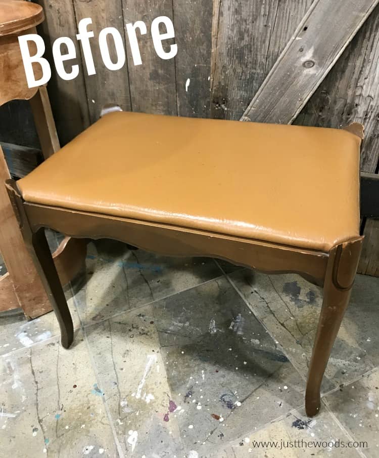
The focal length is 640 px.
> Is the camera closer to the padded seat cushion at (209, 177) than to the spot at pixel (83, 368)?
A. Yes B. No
A.
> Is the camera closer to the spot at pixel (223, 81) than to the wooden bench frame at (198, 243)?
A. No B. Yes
A.
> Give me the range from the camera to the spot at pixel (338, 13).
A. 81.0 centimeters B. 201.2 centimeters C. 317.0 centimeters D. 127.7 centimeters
D.
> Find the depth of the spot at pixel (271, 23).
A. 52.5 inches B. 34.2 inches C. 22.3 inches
A.
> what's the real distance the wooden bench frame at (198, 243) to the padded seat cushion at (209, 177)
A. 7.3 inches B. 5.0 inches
B.
